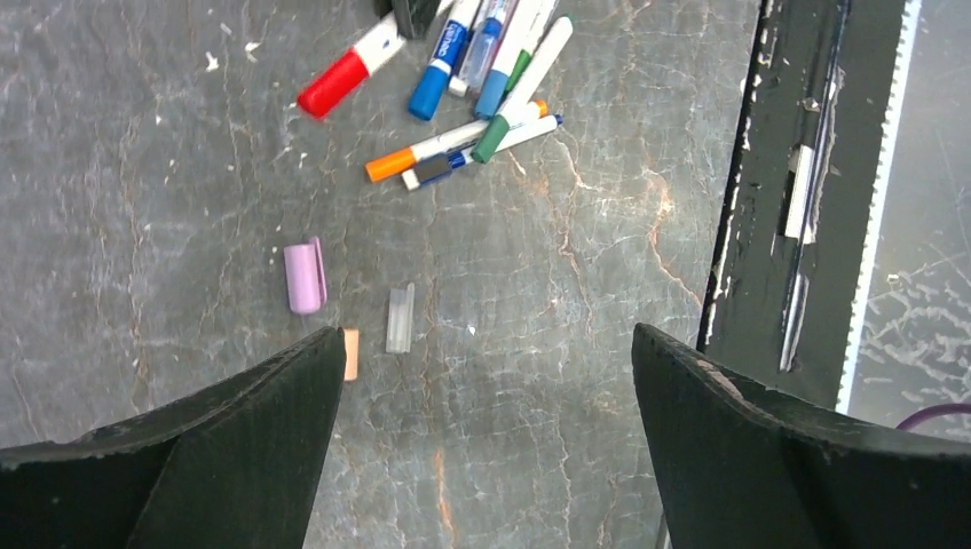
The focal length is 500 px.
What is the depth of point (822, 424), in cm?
7.8
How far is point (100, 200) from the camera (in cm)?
28.4
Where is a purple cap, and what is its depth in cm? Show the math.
Location: (301, 254)
Edge pixels: (301, 243), (310, 312)
Size in pixels = √((310 - 301)² + (312 - 243)²) = 70 px
Actual size ≈ 4.0 cm
Distance from the camera = focal length · actual size / size in pixels = 500 · 4.0 / 70 = 28.6 cm
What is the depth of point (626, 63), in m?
0.342
